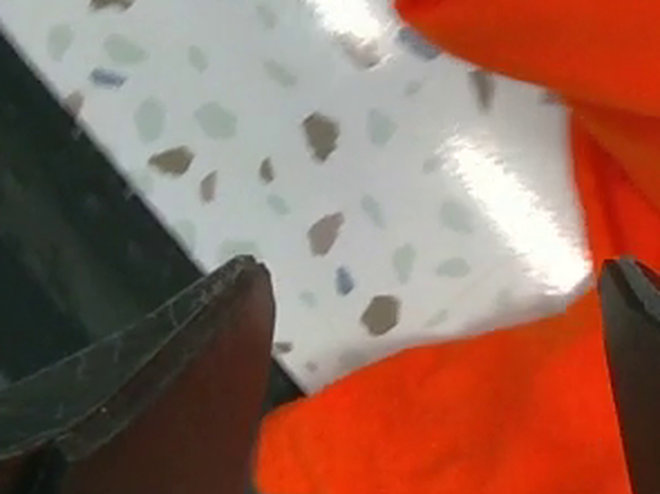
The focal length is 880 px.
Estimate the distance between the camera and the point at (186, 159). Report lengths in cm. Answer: 38.4
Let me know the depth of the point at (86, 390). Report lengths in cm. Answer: 9.1
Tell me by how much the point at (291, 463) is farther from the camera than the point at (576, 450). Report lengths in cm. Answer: 5.8
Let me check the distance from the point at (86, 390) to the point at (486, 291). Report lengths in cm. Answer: 27.2
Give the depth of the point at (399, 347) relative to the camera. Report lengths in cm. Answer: 36.8
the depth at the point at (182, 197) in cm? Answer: 38.8
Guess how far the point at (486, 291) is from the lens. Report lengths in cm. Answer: 35.0
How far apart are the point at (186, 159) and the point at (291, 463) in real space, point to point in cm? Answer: 13.3
